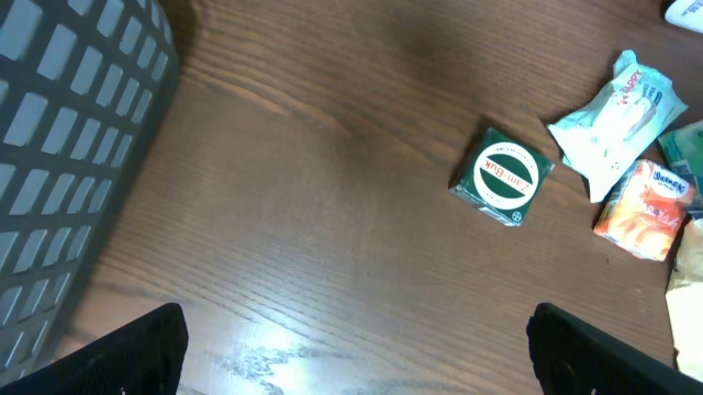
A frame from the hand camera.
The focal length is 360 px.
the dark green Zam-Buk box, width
6.3 cm.

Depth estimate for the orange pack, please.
29.6 cm.

